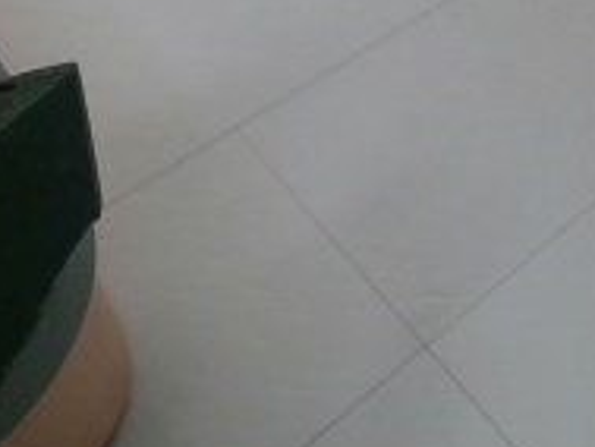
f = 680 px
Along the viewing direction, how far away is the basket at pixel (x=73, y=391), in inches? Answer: approx. 5.9 inches
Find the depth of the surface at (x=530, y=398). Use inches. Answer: approx. 7.2 inches
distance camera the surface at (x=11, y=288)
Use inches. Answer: approx. 3.1 inches
